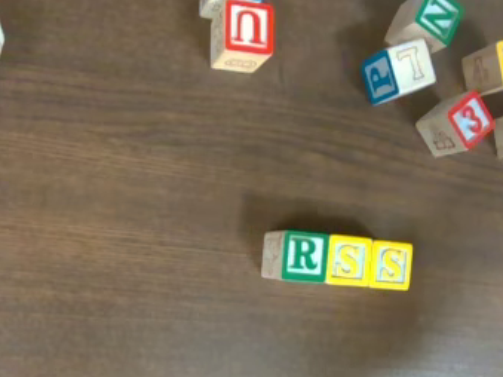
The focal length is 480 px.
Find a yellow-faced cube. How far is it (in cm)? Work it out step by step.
Position in the image: (349, 254)
Edge pixels: (347, 286), (351, 237)
Size in the image = sqrt((351 - 347)^2 + (286 - 237)^2) = 49 px
True size ≈ 3.0 cm
Depth = focal length * true size / size in the image = 480 * 3.0 / 49 = 29.4 cm
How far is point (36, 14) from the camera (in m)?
0.28
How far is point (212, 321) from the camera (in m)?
0.31
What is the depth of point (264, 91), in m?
0.32
